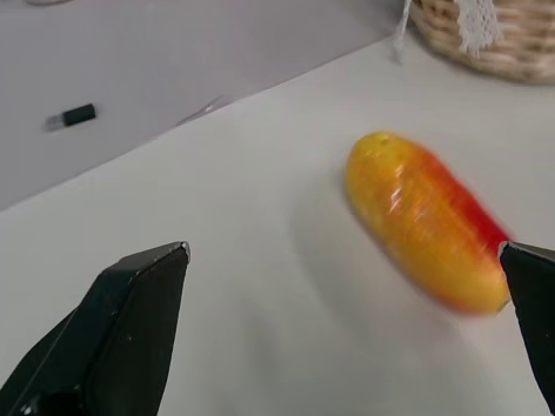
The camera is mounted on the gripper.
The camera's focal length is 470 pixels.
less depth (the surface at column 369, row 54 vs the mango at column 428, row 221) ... The mango at column 428, row 221.
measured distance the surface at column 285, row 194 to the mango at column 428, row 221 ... 98 millimetres.
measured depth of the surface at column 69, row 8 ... 505 millimetres.
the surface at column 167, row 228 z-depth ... 268 millimetres.
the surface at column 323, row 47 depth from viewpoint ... 367 millimetres.
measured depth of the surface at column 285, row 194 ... 268 millimetres.
